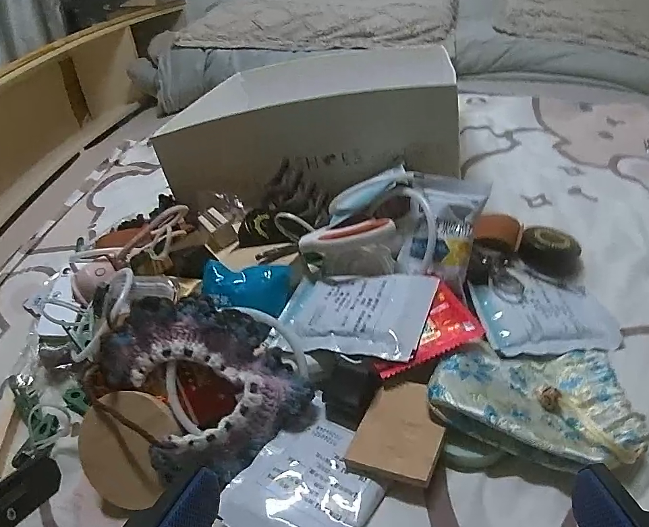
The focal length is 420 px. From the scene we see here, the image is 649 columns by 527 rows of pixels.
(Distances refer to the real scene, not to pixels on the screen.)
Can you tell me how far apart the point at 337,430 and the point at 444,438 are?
5.6 centimetres

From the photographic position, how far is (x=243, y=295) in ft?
0.902

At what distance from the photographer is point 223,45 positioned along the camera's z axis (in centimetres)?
90.8

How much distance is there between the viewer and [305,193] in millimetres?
343

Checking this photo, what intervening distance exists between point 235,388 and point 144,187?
481 millimetres

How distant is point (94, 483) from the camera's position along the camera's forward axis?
184 millimetres

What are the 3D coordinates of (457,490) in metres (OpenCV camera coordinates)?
(0.059, 0.103, 0.163)

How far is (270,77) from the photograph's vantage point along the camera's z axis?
589 mm

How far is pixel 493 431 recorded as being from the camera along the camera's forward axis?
16.4 cm

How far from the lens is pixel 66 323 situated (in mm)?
282

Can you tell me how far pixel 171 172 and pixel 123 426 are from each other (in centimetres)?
29.2

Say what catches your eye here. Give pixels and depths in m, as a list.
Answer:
- floral pouch [537,406]: 0.177 m
- brown card [399,440]: 0.182 m
- crocheted pouch [206,356]: 0.217 m

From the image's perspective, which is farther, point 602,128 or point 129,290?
point 602,128

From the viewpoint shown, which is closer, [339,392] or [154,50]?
[339,392]

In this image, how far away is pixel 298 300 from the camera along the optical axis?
27.9cm

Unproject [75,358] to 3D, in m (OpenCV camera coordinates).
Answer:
(-0.192, 0.059, 0.270)

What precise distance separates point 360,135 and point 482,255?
0.157m

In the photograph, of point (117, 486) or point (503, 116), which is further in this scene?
point (503, 116)
